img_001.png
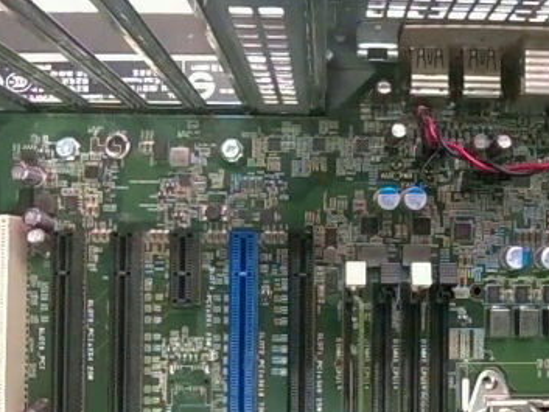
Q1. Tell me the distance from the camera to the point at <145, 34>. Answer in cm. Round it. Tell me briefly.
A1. Maybe 15 centimetres.

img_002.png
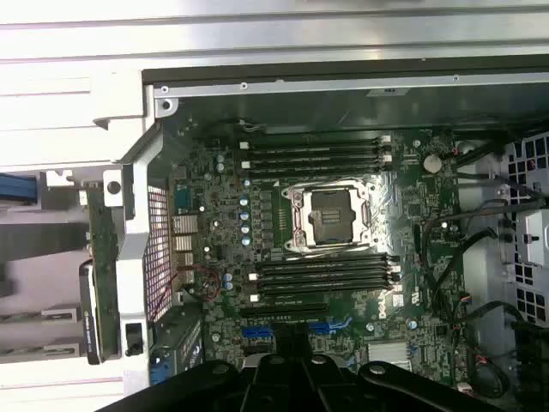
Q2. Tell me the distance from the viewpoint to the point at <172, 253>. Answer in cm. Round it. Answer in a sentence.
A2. The point at <172, 253> sits about 33 centimetres away.

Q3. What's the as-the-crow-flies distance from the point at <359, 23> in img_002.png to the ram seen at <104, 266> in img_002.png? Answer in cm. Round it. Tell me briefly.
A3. Just about 38 centimetres.

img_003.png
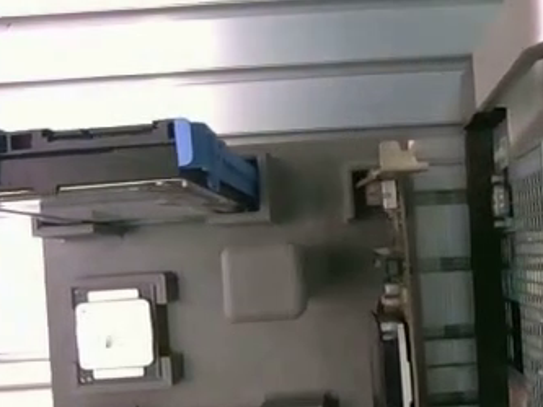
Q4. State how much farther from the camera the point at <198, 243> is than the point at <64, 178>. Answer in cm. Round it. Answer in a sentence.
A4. It's 14 centimetres deeper.

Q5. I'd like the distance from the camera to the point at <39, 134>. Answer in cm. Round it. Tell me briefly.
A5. About 24 centimetres from the camera.

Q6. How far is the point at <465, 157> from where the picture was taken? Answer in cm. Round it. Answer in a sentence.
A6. I'd say 37 centimetres.

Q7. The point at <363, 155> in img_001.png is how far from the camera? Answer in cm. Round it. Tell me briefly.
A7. 22 centimetres or so.

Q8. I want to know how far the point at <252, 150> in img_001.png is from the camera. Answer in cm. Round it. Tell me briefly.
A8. About 23 centimetres.

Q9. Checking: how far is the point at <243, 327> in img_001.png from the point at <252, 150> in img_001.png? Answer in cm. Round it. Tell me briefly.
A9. Approximately 6 centimetres.

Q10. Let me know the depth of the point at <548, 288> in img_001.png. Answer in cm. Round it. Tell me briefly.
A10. Around 21 centimetres.

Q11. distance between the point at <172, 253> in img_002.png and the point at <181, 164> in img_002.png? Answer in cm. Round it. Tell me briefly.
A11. About 9 centimetres apart.

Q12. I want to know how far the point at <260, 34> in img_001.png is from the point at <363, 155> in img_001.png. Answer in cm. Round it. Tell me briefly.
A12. Approximately 9 centimetres.

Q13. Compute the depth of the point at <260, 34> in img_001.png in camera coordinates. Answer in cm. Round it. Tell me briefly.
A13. 15 centimetres from the camera.

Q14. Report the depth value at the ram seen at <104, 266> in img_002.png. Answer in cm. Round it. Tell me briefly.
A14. Around 31 centimetres.

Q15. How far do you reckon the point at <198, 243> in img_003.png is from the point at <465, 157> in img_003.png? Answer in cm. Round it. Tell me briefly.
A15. 16 centimetres or so.

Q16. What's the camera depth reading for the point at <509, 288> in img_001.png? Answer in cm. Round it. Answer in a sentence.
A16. The depth is 21 centimetres.

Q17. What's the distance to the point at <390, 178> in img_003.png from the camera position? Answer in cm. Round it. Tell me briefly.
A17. 29 centimetres or so.

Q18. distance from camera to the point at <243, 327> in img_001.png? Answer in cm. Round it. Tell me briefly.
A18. Looks like 22 centimetres.

